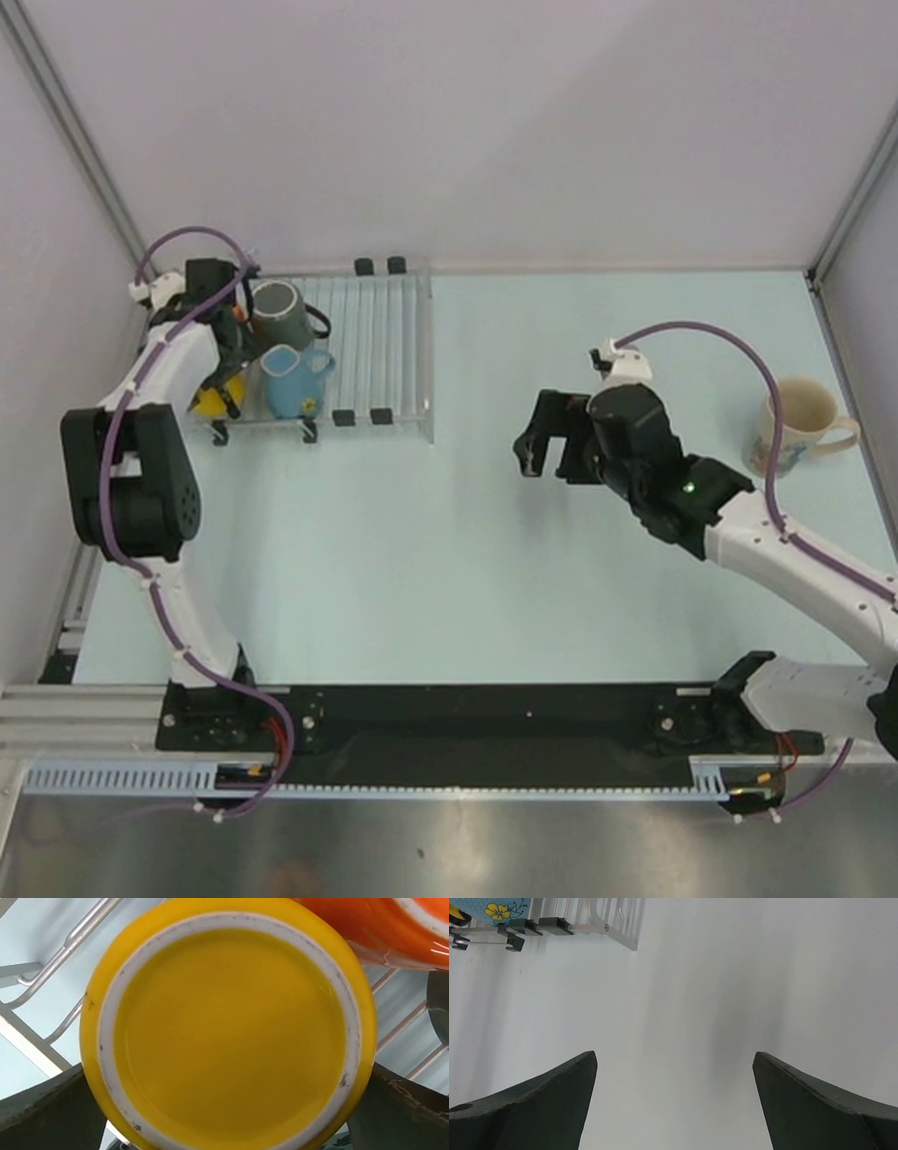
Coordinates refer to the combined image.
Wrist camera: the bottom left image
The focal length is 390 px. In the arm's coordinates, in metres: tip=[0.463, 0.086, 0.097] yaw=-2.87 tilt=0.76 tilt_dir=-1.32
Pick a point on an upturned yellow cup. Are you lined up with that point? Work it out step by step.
Upturned yellow cup: at (226, 1040)
Spot straight below the gripper: (224, 1058)
Gap right in the image ≈ 0.000 m
Gap up in the image ≈ 0.016 m
Image right, in the arm's axes = (cos(yaw), sin(yaw)) = (cos(-2.87), sin(-2.87)) = (-0.963, -0.268)
Image up, in the arm's axes = (-sin(yaw), cos(yaw)) = (0.268, -0.963)
Move = gap right * image right + gap up * image up = 0.000 * (-0.963, -0.268) + 0.016 * (0.268, -0.963) = (0.004, -0.015) m
Target = tip + move = (0.463, 0.086) + (0.004, -0.015) = (0.467, 0.071) m
Length of the move = sqrt(0.004^2 + (-0.015)^2) = 0.016 m
Lined up (within 0.02 m)? 0.016 < 0.02, so yes
